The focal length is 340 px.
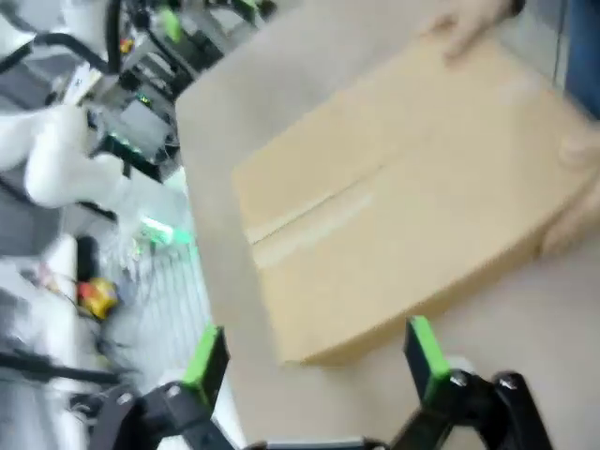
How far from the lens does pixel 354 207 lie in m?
0.305

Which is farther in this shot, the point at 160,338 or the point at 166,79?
the point at 166,79

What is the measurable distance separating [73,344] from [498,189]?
33.57 inches

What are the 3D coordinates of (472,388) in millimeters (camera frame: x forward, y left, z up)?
(90, -54, -49)

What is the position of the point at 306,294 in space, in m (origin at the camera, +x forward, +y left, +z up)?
(0.296, -0.005, -0.055)

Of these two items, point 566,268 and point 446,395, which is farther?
point 566,268

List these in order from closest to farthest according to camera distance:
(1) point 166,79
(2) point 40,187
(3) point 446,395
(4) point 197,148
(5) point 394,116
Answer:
(3) point 446,395
(5) point 394,116
(2) point 40,187
(4) point 197,148
(1) point 166,79

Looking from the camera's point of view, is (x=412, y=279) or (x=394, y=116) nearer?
(x=412, y=279)

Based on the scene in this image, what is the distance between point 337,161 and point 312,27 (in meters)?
0.455

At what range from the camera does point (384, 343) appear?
0.335 m

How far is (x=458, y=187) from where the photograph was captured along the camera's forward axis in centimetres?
26.3

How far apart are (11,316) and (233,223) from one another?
2.703 ft

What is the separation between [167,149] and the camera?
2250mm

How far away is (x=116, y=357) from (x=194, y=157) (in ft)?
1.690

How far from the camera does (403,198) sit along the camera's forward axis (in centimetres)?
28.5

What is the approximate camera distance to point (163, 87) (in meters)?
1.950

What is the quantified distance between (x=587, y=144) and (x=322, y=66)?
459 millimetres

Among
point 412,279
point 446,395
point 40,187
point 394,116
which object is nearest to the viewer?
point 446,395

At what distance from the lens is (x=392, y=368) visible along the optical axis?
32.7 cm

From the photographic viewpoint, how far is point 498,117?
0.867 ft

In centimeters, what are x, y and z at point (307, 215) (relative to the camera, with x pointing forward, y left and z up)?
(32.7, -0.8, 1.6)

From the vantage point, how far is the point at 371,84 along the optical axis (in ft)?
1.151

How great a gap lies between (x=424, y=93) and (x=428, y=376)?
0.299m
